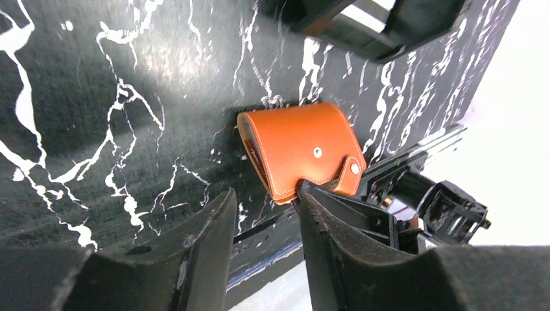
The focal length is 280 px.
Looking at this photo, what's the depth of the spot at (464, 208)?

Roughly 41.8 centimeters.

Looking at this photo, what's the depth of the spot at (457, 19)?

Roughly 20.8 centimeters.

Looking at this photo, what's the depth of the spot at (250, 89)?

Roughly 21.8 centimeters.

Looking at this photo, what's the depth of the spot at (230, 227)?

Roughly 13.4 centimeters.

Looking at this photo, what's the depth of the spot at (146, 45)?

Roughly 15.7 centimeters.

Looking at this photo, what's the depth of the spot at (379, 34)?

Roughly 21.5 centimeters.

